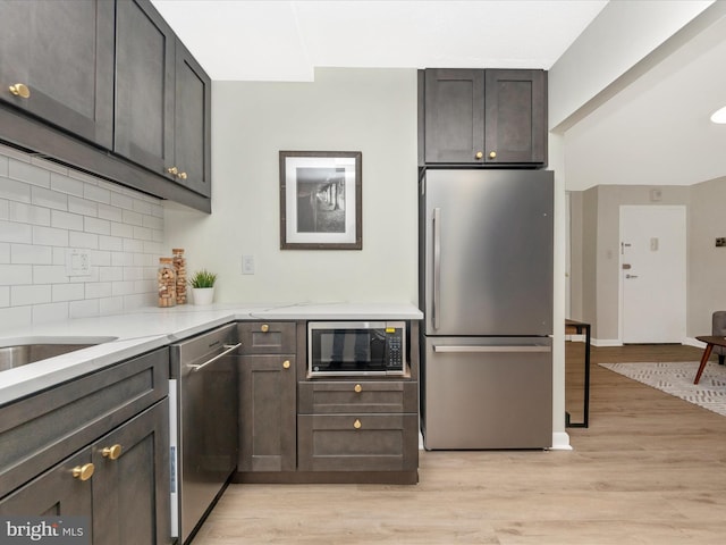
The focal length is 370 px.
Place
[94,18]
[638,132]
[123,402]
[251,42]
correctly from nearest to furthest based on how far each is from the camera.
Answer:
[123,402] → [94,18] → [251,42] → [638,132]

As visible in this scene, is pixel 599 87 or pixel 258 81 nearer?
pixel 599 87

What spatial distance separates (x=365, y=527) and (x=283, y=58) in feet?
8.20

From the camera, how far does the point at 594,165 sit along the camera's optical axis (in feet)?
15.3

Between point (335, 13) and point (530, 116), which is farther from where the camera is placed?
point (530, 116)

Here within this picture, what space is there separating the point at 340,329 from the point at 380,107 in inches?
59.5

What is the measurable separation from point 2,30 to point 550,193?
2.43 metres

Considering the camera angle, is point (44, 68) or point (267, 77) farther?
point (267, 77)

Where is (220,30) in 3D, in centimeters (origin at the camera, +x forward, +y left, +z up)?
(191, 74, 126)

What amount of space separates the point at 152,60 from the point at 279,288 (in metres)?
1.39

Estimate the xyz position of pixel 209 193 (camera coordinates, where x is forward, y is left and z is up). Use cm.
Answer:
(238, 100, 51)

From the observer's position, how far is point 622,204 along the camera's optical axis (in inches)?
211

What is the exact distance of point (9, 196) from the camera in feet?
4.53

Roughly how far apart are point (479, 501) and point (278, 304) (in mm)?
1494

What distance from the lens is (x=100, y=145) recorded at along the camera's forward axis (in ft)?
4.39

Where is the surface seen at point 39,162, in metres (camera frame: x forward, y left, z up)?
(1.50, 1.32, 0.45)

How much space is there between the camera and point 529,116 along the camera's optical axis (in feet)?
7.72

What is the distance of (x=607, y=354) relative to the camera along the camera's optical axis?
15.7ft

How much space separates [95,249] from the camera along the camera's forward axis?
5.95 ft

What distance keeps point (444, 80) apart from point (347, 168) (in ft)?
2.73

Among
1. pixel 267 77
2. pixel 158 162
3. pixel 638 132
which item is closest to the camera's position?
pixel 158 162

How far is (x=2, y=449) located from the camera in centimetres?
70

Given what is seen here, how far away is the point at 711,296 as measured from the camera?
507 centimetres
